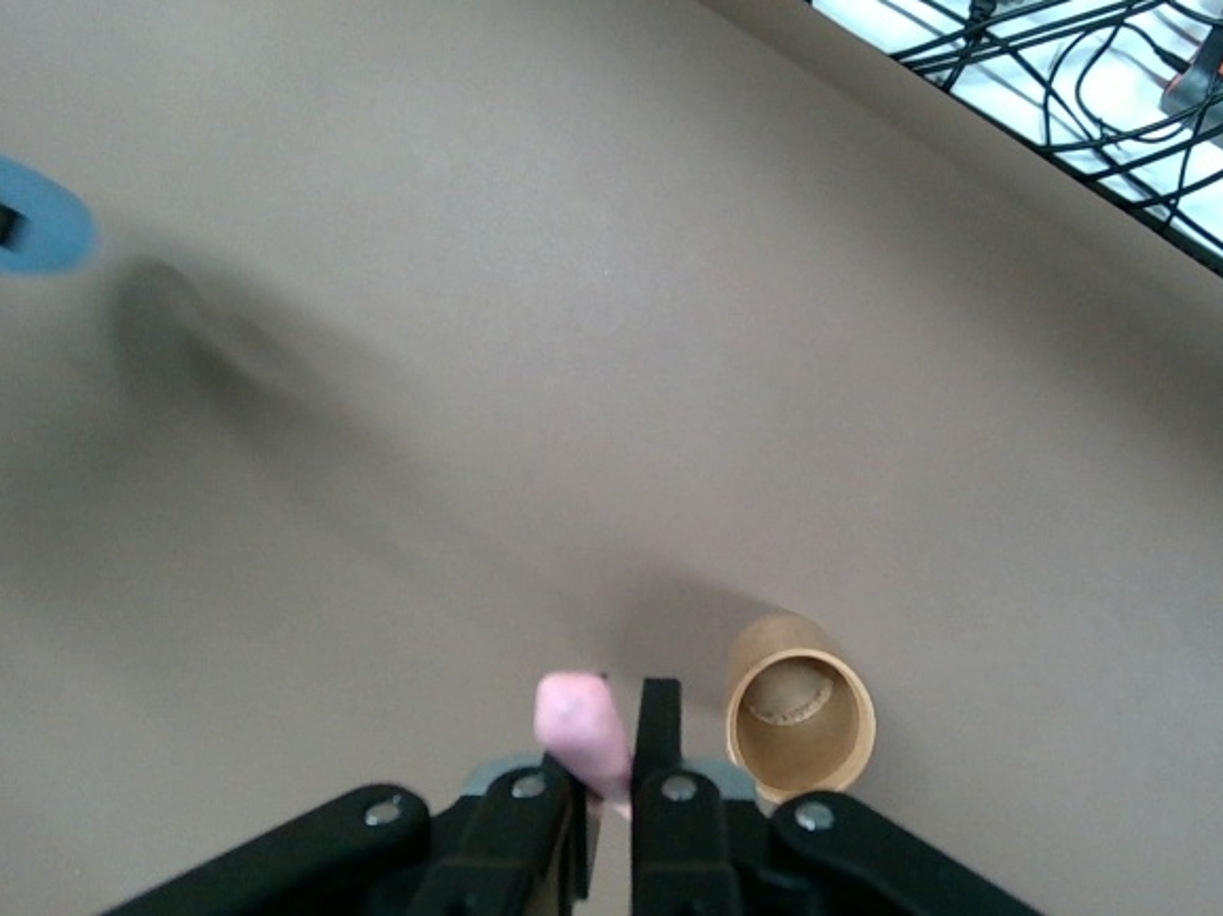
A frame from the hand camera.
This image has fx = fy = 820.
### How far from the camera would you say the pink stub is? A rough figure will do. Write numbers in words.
five inches

